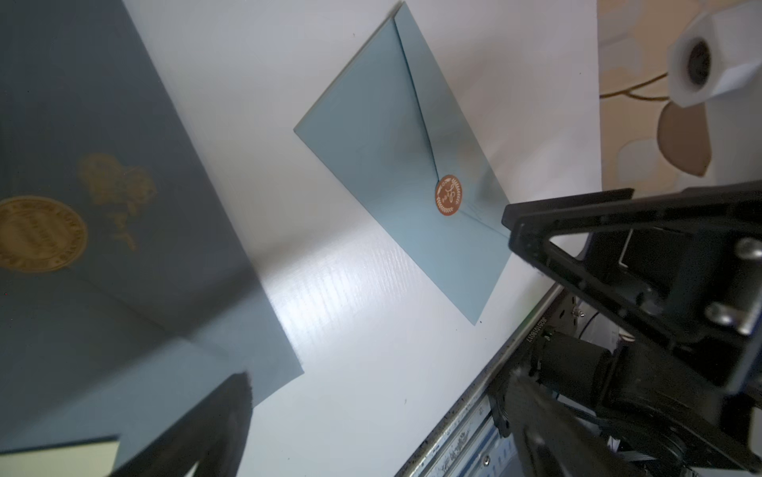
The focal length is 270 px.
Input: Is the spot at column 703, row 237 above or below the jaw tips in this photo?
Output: The spot at column 703, row 237 appears above the jaw tips in the photo.
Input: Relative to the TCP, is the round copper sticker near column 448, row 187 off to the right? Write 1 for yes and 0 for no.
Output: 1
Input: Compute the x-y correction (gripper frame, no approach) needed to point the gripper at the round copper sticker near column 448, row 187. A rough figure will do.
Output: Move the gripper 0.05 m right and 0.03 m up.
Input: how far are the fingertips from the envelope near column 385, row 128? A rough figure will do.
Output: Distance is 0.14 m.
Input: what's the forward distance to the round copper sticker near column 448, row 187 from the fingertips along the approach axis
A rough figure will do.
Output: About 0.14 m.
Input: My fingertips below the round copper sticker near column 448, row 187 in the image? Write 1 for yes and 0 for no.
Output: 1.
